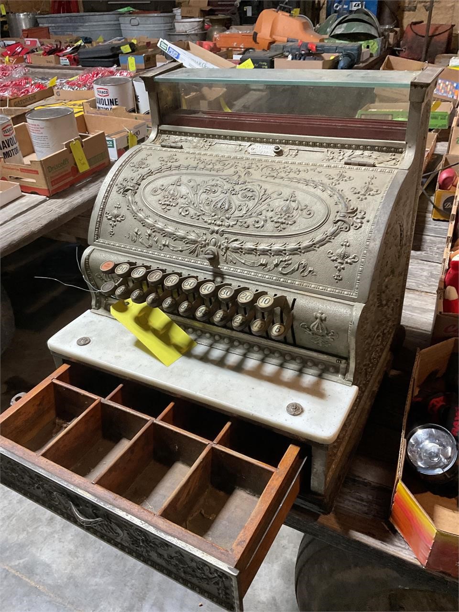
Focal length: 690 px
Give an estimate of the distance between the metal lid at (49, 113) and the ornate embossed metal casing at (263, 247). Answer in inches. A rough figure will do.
24 inches
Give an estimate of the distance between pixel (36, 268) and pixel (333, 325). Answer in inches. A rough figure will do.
45 inches
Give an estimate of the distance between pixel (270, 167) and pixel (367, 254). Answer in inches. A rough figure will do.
8 inches
